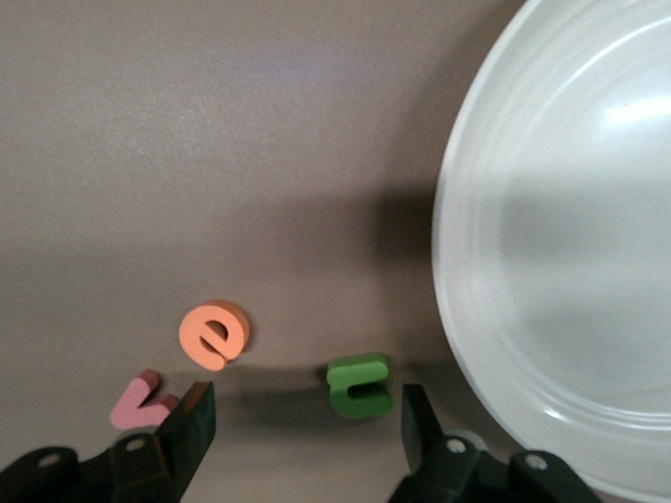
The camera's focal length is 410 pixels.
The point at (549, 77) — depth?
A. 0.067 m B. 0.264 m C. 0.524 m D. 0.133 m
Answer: D.
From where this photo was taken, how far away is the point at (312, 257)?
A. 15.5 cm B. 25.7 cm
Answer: A.
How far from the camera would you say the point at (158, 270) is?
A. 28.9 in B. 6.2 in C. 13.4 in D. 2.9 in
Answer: B.
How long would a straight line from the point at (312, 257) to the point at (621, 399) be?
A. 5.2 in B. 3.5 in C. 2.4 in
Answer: A.
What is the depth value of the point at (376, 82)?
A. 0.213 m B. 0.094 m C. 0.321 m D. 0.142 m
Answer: D.
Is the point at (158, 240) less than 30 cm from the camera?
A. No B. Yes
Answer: B.
